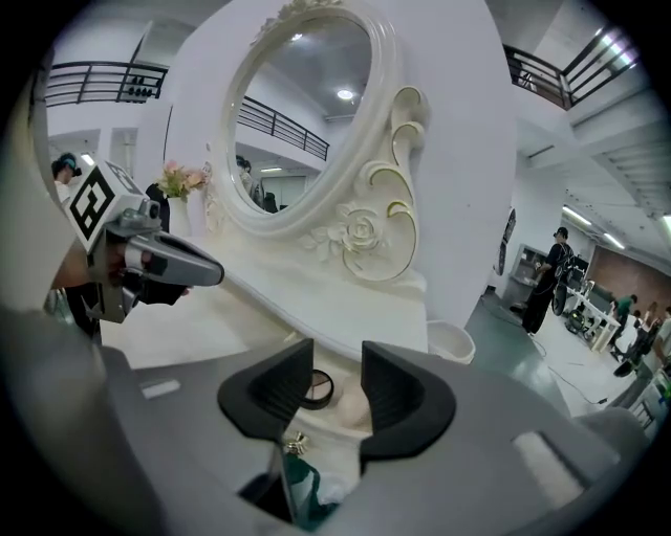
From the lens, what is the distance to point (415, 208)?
0.202 meters

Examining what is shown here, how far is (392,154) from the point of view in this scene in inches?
7.58

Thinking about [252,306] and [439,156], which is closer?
[439,156]

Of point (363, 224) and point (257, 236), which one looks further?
point (257, 236)

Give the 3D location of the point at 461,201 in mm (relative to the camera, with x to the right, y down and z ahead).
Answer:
(188, -96, 195)

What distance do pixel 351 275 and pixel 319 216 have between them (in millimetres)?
119

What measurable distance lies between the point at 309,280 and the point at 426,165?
0.268 meters

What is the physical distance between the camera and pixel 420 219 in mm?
224

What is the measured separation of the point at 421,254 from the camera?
23.6cm

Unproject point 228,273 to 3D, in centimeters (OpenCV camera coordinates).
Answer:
(-21.2, 1.8, 26.9)

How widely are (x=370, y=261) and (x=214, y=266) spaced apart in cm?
21.6

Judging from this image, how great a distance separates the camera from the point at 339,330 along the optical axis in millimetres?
178

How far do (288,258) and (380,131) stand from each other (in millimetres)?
287

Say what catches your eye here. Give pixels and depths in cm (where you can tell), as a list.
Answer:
- white cup [452, 341]: 21.3 cm
- round dark-rimmed compact [314, 387]
- pale puff [351, 401]

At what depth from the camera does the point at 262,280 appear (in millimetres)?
262

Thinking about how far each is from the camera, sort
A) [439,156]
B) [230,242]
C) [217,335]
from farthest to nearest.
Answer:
[230,242] → [217,335] → [439,156]

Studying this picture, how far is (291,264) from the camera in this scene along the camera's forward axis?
33.2cm

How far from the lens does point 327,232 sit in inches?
10.92
